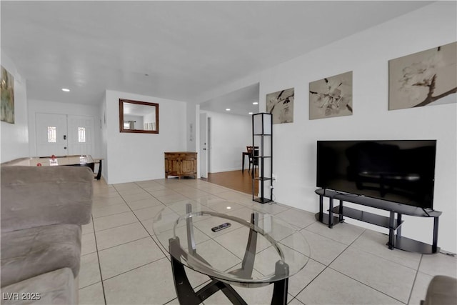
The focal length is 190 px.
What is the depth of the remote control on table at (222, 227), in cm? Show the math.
Edges: (211, 230), (230, 223)
True span ≈ 19.2 cm
Span in pixels = √((230 − 211)² + (230 − 223)²) = 20 px
Depth = focal length × true span ÷ span in pixels = 190 × 19.2 ÷ 20 = 182.4 cm
